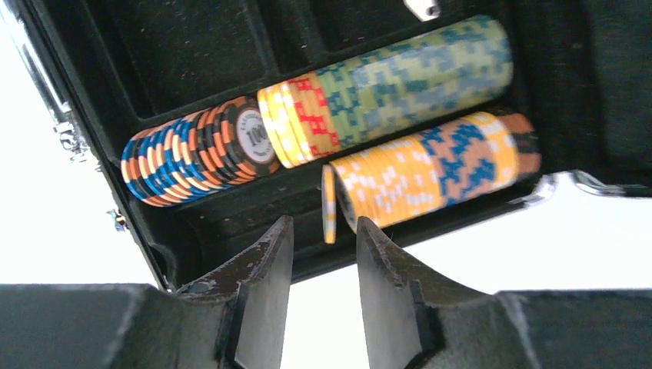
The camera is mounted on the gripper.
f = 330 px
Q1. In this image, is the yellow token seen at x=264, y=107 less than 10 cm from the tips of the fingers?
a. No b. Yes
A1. b

